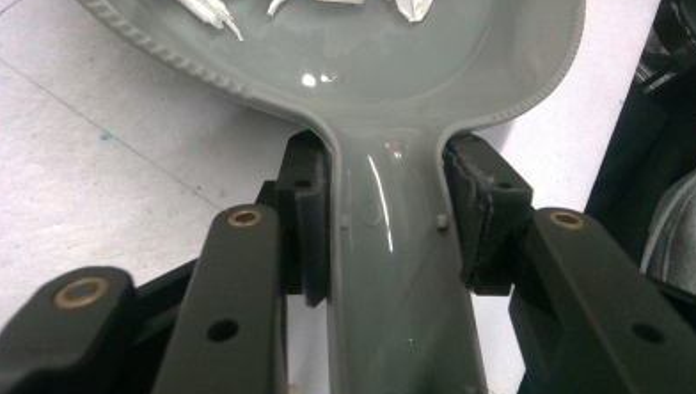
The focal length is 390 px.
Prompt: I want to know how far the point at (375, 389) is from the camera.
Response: 0.076 metres

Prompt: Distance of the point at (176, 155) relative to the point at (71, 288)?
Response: 0.064 metres

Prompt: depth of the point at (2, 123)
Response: 0.106 metres

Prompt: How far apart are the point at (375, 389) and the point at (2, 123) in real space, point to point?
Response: 0.118 metres

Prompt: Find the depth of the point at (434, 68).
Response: 0.141 metres

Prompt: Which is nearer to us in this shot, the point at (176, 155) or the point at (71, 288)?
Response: The point at (71, 288)

